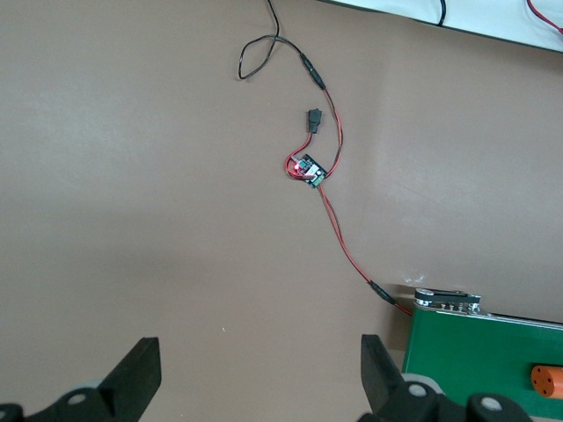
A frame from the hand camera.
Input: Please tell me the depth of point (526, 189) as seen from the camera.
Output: About 593 mm from the camera.
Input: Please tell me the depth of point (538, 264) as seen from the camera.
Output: About 604 mm from the camera.
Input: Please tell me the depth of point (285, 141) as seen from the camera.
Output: About 570 mm from the camera.
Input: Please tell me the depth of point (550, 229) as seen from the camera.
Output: About 600 mm from the camera.
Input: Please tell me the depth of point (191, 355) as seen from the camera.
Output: About 591 mm from the camera.
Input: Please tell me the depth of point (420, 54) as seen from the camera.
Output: About 567 mm from the camera.
